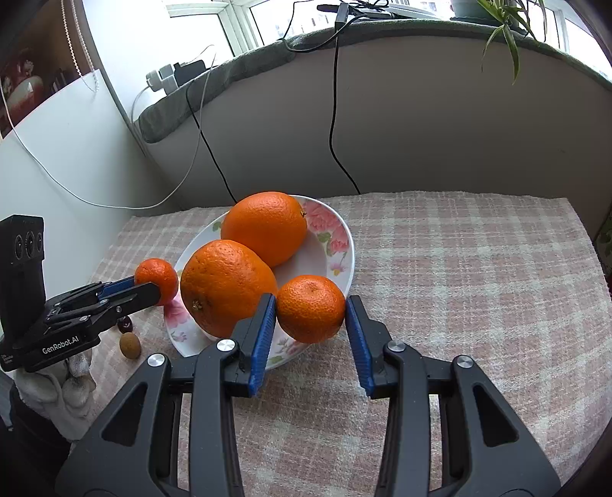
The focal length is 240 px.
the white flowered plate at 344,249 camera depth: 17 centimeters
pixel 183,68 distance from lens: 33 centimeters
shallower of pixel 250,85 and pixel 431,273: pixel 431,273
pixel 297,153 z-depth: 37 centimeters
